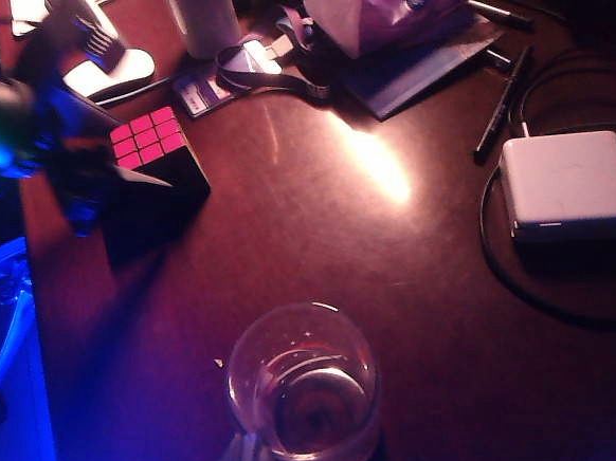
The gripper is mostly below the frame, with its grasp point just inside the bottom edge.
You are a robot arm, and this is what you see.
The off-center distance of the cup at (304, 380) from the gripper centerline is 1.2 centimetres right.
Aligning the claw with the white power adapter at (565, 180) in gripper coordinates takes 19.3 centimetres right and 5.2 centimetres down.
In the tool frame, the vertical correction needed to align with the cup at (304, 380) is 15.6 centimetres down.
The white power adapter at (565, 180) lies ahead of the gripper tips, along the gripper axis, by 25.6 centimetres.
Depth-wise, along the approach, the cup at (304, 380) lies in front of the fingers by 16.5 centimetres.
